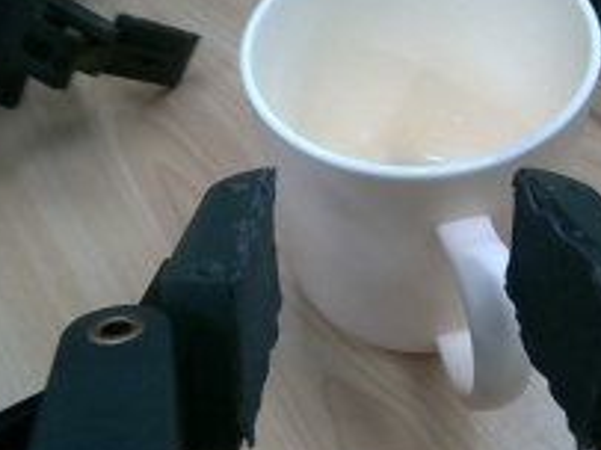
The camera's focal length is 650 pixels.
**If you measured from the camera, would the surface at (x=306, y=273) or the surface at (x=519, y=1) be closer? Tell me briefly.**
The surface at (x=519, y=1), I think.

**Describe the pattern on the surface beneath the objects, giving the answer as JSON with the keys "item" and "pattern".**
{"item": "tabletop", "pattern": "wood grain"}

**What's the camera's distance to the mug at (x=413, y=105)? Tell me briefly.**
197 mm or so.

**Is the gap between the camera and the surface at (x=324, y=442) smaller than 300 mm? Write 1 for yes and 0 for no.**
1

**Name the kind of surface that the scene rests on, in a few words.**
A light wooden surface

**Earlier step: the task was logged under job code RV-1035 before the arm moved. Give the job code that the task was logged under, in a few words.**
Job code RV-1035

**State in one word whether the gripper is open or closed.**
Open

